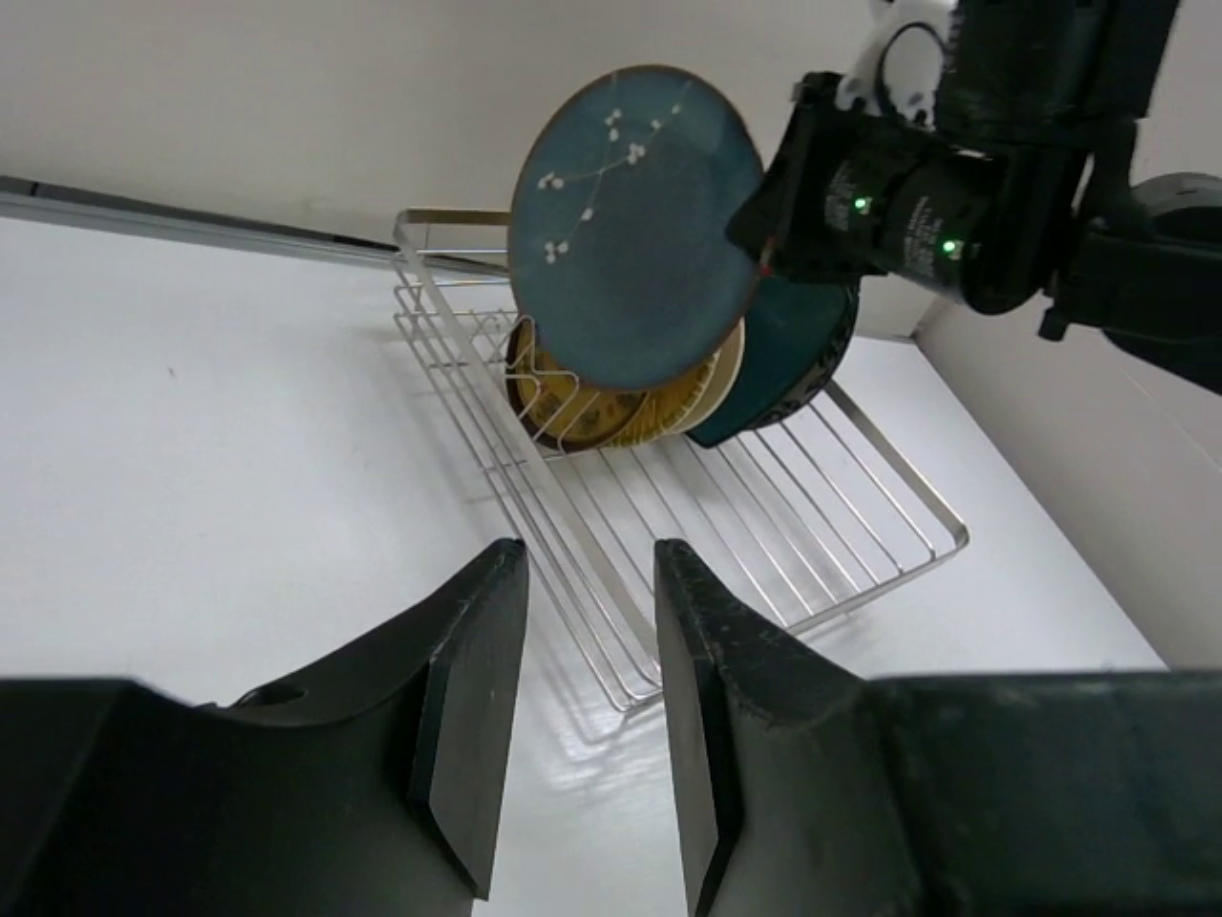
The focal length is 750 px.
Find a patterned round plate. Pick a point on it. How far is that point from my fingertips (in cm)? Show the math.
Where the fingertips would meet: pixel (586, 551), depth ≈ 14.9 cm
Patterned round plate: pixel (631, 277), depth ≈ 50.2 cm
Forward = object depth - fingertip depth = 50.2 - 14.9 = 35.3 cm
Right of the fingertips ≈ 1.6 cm
Down from the fingertips ≈ -14.5 cm
Total distance = √(forward² + right² + down²) = √(35.3² + 1.6² + (-14.5)²) = 38.2 cm
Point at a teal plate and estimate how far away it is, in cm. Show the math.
Location: (799, 325)
Edge pixels: (746, 352), (822, 388)
Apparent span = √((822 - 746)² + (388 - 352)²) = 84 px
Real span ≈ 6.6 cm
Depth = focal length · real span / apparent span = 750 · 6.6 / 84 = 58.9 cm
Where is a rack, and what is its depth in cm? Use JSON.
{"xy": [808, 514], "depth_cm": 67.3}
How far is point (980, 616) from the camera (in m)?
0.674
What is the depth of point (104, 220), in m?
0.573
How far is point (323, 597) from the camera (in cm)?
44.2
